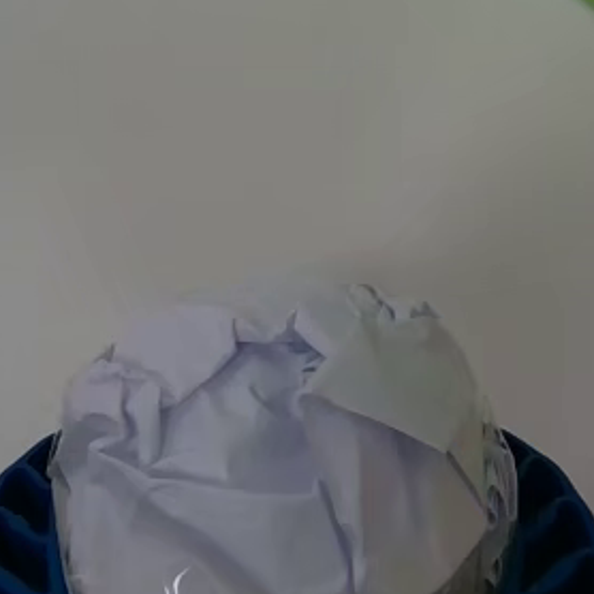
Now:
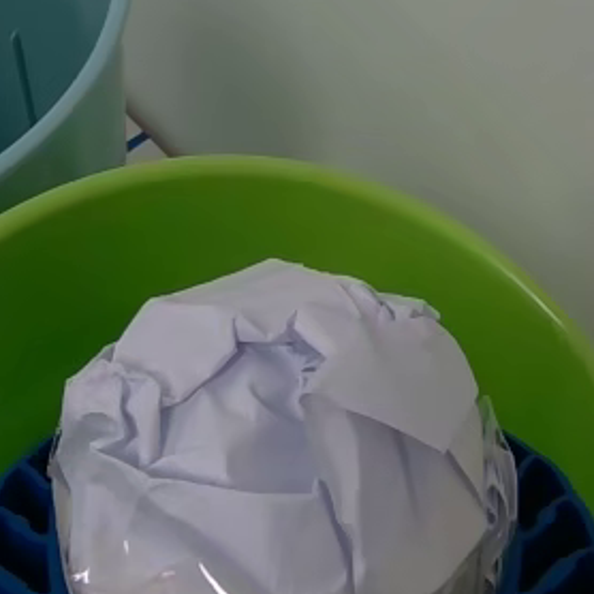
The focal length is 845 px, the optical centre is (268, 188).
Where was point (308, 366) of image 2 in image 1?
moved
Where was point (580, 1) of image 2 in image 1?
out of view
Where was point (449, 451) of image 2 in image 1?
moved
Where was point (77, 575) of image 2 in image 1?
moved
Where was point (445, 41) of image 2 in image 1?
out of view
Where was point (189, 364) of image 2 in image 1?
moved
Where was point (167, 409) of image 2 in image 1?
moved
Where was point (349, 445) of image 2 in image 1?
moved
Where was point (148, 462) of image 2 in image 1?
moved
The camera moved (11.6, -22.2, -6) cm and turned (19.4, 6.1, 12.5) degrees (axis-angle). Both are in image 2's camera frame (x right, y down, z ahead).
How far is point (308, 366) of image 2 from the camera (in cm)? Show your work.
In image 1: it moved, so can't triangulate
Depth ≈ 10.3 cm
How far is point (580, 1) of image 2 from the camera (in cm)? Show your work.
In image 1: out of view, so can't triangulate
Depth ≈ 21.8 cm
